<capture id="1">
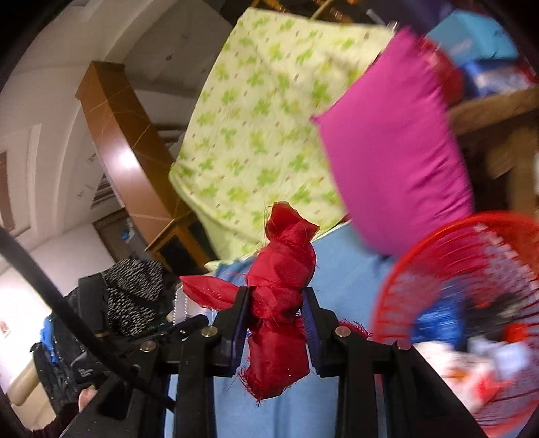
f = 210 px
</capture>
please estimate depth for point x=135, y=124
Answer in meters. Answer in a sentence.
It's roughly 1.126 meters from the lens.

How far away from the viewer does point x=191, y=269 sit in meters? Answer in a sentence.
It's 1.292 meters away.

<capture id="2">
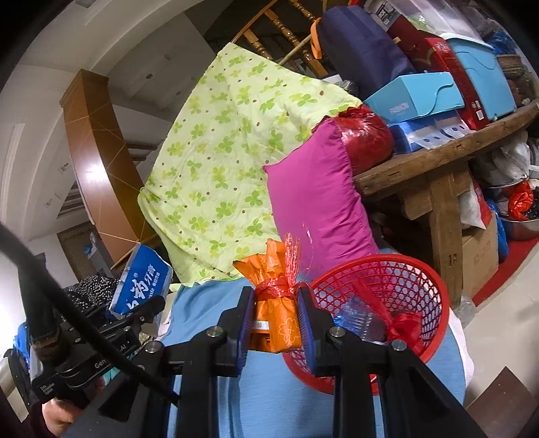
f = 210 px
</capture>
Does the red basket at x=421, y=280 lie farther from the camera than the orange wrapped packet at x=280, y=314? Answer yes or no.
Yes.

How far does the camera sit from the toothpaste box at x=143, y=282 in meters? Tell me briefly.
0.198 meters from the camera.

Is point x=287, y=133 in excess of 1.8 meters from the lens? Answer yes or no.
No.

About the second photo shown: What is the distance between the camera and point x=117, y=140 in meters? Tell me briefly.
Around 1.203 meters.

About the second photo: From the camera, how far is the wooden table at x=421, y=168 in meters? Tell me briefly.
Approximately 0.349 meters.

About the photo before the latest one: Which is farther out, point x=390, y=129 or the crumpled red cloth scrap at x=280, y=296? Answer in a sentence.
Point x=390, y=129 is farther.

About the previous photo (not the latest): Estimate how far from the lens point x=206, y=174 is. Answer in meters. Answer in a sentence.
Its depth is about 1.188 meters.

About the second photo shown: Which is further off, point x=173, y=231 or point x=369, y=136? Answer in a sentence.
Point x=173, y=231 is the more distant one.

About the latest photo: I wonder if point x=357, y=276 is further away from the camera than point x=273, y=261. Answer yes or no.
Yes.

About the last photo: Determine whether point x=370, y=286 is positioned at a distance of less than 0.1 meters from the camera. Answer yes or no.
No.

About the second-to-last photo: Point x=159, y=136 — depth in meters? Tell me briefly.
Maybe 1.317 meters.

